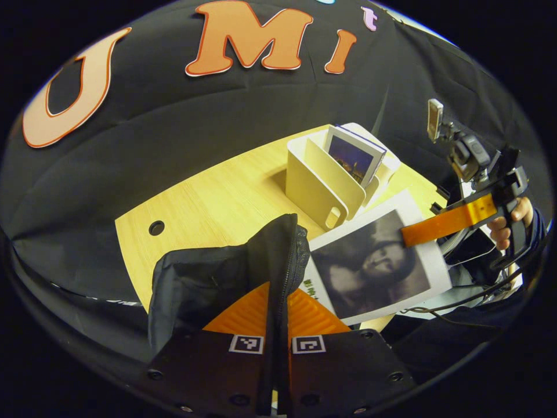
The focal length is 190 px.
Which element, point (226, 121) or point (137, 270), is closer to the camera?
point (137, 270)

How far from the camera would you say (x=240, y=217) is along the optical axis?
52.3cm

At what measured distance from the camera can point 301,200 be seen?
0.530 m

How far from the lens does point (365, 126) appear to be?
111.1 centimetres

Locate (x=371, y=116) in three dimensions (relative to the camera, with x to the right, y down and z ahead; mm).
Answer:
(662, -740, 1044)

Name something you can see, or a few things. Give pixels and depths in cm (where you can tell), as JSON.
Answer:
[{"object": "bookshelf", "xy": [317, 183], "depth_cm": 42.9}, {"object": "wooden table", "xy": [215, 197], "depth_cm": 56.4}, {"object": "dark portrait cover", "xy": [372, 264]}, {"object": "black schoolbag", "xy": [209, 278]}]

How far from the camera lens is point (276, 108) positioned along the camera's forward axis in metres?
0.569

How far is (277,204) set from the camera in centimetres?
56.3

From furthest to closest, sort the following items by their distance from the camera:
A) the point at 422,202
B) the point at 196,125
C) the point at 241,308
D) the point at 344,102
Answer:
the point at 344,102
the point at 422,202
the point at 196,125
the point at 241,308

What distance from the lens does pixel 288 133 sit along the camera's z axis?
0.735m

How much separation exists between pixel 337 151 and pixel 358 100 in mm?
695

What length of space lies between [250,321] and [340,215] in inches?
15.13

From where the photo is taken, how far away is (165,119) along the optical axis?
0.362 meters

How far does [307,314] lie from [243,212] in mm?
467

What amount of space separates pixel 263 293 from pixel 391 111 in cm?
135.3

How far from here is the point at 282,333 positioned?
0.069 metres

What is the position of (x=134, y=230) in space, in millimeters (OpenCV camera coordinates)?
(-460, 74, 460)

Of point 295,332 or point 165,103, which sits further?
point 165,103
